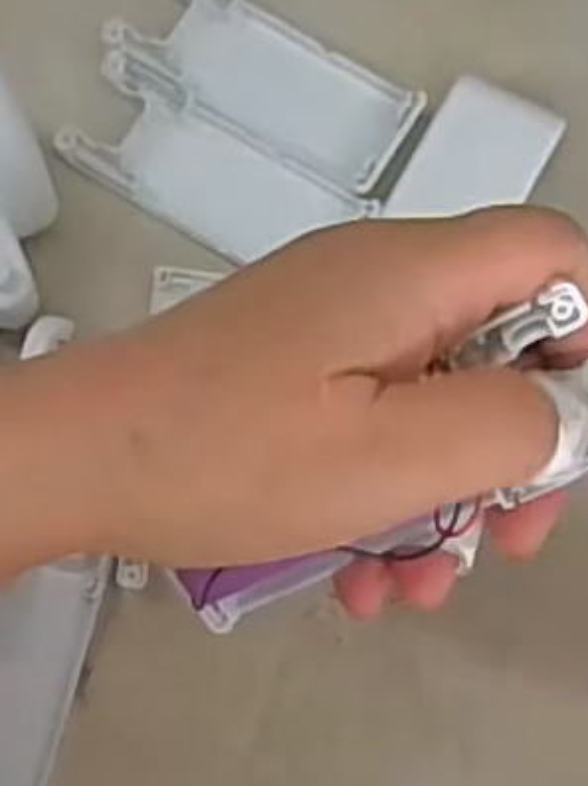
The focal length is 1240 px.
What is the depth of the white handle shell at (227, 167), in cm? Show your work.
Opposite edges: (104, 56), (369, 215)
Physical span ≈ 10.2 cm
Span in the image = √((369 − 104)² + (215 − 56)²) = 309 px
Distance = focal length × physical span ÷ span in the image = 1240 × 10.2 ÷ 309 = 40.9 cm
